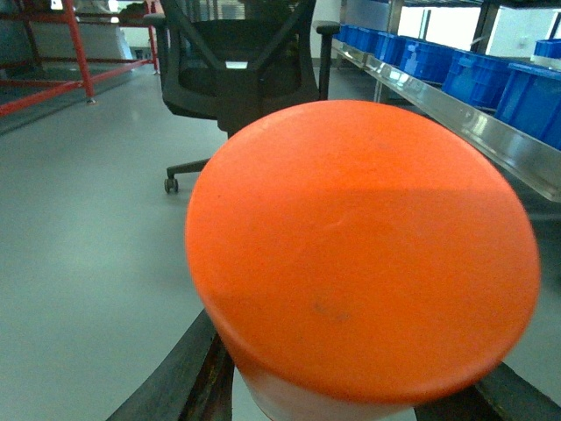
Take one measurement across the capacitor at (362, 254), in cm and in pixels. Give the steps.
Physical size ≈ 6.1 cm
Edges: (294, 106), (430, 401)
Apparent size = √((430 − 294)² + (401 − 106)²) = 325 px
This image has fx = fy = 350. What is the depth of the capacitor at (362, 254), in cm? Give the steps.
Distance = focal length × physical size / apparent size = 350 × 6.1 / 325 = 6.6 cm
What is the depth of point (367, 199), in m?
0.072
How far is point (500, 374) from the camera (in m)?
0.069
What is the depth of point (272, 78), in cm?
101.9
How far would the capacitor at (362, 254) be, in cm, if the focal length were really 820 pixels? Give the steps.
Distance = focal length × physical size / apparent size = 820 × 6.1 / 325 = 15.4 cm
